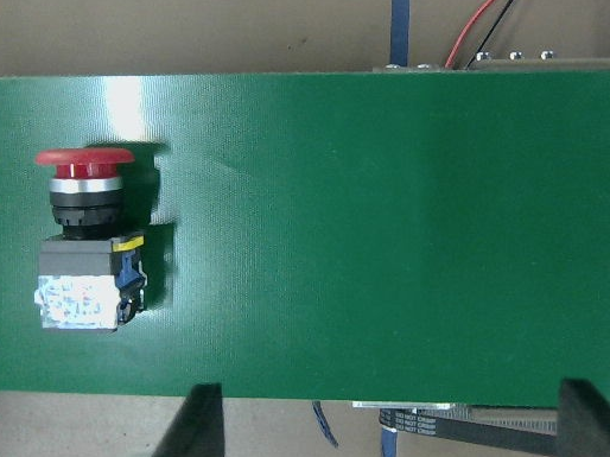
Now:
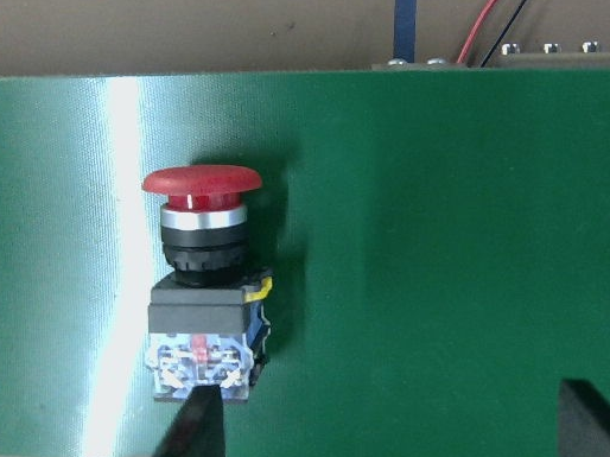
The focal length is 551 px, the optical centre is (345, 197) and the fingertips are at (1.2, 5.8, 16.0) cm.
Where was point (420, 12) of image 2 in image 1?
[412, 28]
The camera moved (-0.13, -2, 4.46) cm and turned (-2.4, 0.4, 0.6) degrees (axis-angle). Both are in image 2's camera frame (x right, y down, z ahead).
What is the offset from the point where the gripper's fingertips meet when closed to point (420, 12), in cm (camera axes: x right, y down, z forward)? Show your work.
In image 1: (412, 28)
Lens distortion: small
Without the rotation = (412, 28) rotated by (2.4, -0.4, -0.6) degrees = (407, 2)
Shift in x = 407 − 420 = -13 px
Pixels from centre = 407 − 345 = 62 px
Depth = (focal length × move right − pixels from centre × move ahead) / shift = (551 × (-0.13) − 62 × 4.46) / (-13) = (-71.63 − 276.52) / (-13) = -348.15 / (-13) = 26.8 cm
Right of the camera = (x − centre x) × depth / focal length = (420 − 345) × 26.8 / 551 = 3.6 cm
Down from the camera = (y − centre y) × depth / focal length = (12 − 197) × 26.8 / 551 = -9.0 cm
Offset = (right, down, depth) − fingertips = (3.6, -9.0, 26.8) − (1.2, 5.8, 16.0) = (2.4, -14.8, 10.8) cm
Between the fingers? no
